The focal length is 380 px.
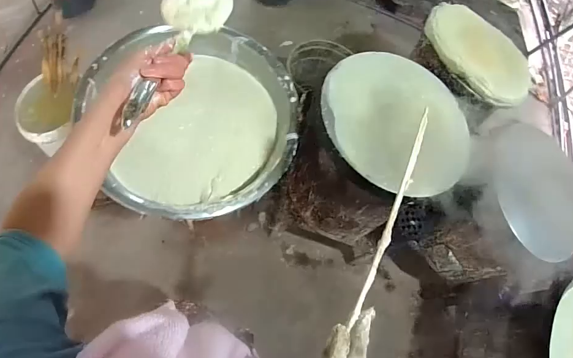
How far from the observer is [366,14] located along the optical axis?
82.52 inches

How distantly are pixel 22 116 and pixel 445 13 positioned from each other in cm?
131.9

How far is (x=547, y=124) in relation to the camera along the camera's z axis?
2049 mm

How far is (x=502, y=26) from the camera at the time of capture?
6.516 feet

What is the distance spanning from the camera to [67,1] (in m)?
1.708

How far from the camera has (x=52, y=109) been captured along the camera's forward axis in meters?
0.989

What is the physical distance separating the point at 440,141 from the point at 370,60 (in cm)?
26.3

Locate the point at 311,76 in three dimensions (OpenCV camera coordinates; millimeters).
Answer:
(103, -407, 1455)

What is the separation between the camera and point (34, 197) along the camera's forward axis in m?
0.329

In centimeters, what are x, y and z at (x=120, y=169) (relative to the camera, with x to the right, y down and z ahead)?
(-40.2, -2.9, 85.9)

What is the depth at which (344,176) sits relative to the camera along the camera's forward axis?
33.59 inches

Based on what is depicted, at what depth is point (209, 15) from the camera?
522 millimetres

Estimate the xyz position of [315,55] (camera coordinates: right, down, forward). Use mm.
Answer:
(120, -482, 1413)

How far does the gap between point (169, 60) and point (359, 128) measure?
0.513 meters

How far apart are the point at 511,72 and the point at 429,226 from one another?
22.65 inches

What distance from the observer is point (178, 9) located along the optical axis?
1.699ft
